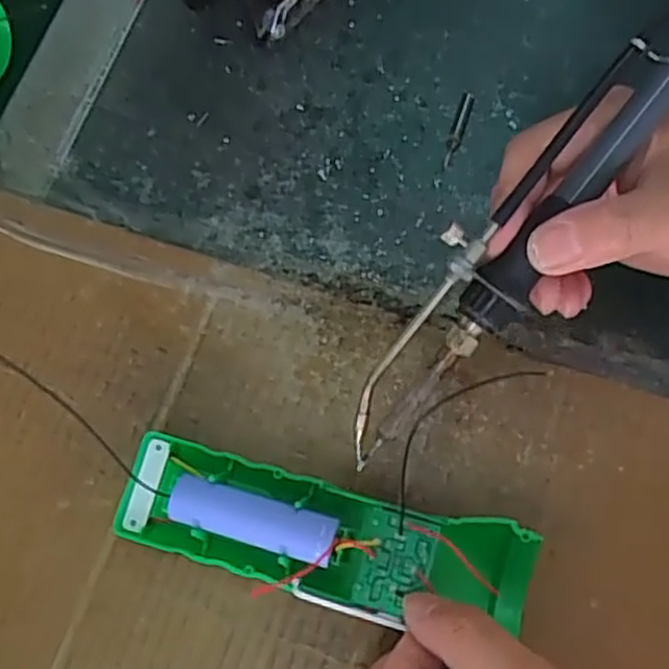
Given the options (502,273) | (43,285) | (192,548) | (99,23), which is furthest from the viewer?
(99,23)

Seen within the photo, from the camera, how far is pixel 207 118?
0.36 metres

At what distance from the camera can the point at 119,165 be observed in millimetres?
360

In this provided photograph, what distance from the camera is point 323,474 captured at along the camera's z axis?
0.32 meters

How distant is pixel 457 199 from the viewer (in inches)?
13.94

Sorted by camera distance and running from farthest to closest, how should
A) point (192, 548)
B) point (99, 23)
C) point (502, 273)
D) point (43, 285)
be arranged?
point (99, 23)
point (43, 285)
point (192, 548)
point (502, 273)

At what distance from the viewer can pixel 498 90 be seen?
1.195ft

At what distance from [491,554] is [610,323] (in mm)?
117

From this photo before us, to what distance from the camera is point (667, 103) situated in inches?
9.84

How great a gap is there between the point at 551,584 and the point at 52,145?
0.30 m

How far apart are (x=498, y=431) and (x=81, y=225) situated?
209 mm

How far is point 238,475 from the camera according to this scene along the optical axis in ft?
1.02

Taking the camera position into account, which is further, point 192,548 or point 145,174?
point 145,174

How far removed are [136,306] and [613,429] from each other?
0.700 feet

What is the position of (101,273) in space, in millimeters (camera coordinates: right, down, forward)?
(-105, -28, 342)

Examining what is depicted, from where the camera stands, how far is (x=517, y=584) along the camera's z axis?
287 mm

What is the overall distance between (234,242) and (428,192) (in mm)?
95

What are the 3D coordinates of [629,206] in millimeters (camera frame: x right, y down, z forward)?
(97, -42, 242)

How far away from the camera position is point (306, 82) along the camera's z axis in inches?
14.50

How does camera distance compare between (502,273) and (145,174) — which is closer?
(502,273)

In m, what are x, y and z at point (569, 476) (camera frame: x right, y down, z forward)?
(0.097, 0.059, 0.312)

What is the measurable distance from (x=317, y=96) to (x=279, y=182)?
1.91 inches

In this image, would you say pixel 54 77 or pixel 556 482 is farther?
pixel 54 77
